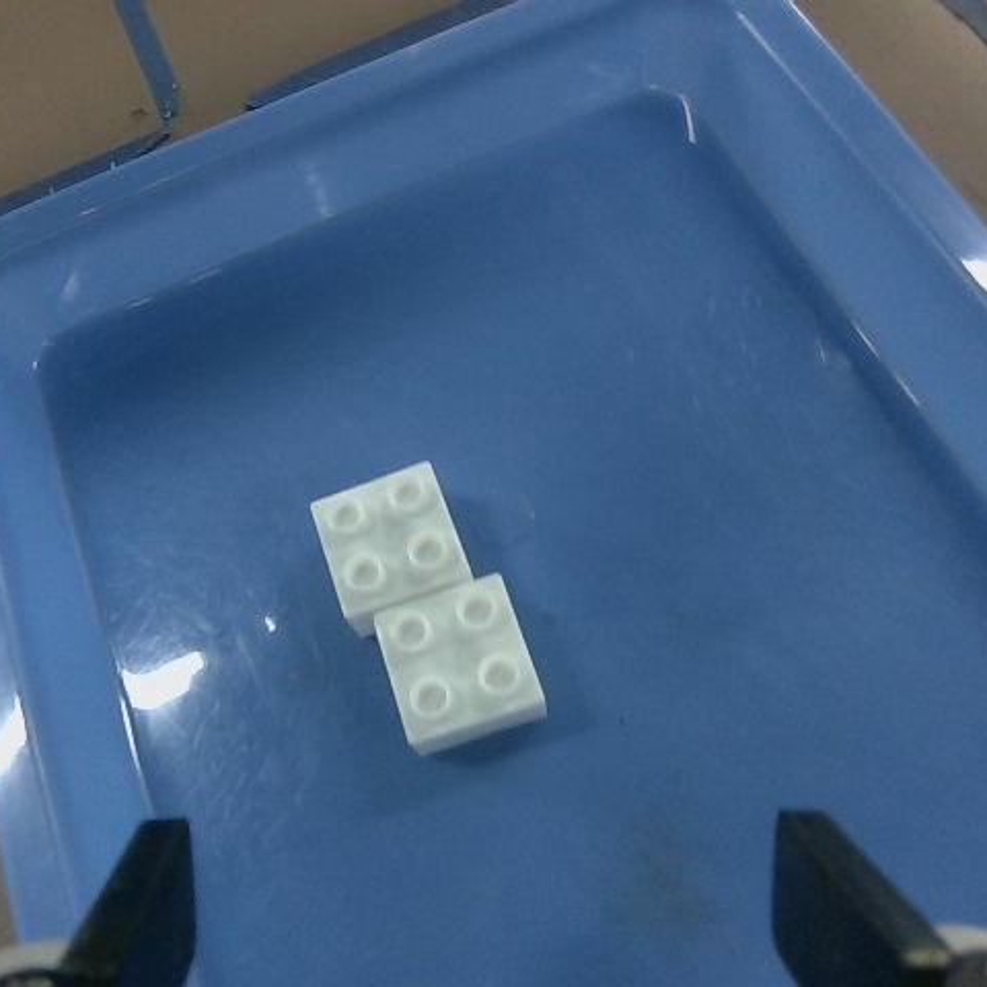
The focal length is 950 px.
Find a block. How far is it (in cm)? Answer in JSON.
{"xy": [465, 679], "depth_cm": 21.2}
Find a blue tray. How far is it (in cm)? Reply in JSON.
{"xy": [615, 262], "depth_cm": 27.5}
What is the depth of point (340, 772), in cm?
22.9
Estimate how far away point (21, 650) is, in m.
0.23
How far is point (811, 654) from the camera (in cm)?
22.2
